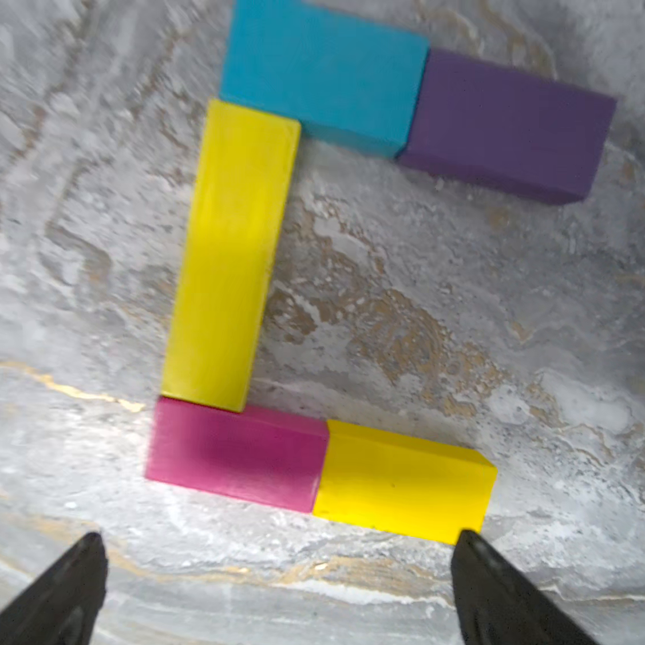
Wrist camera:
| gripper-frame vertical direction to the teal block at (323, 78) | up |
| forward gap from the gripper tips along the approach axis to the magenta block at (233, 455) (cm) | 3.9 |
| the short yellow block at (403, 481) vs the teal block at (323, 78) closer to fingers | short yellow block |
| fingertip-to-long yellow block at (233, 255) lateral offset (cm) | left: 1.8 |
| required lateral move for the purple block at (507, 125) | right |
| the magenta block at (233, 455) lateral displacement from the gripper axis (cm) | left: 1.9 |
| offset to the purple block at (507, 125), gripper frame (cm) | right: 6.9, up: 9.0, forward: 7.5 |
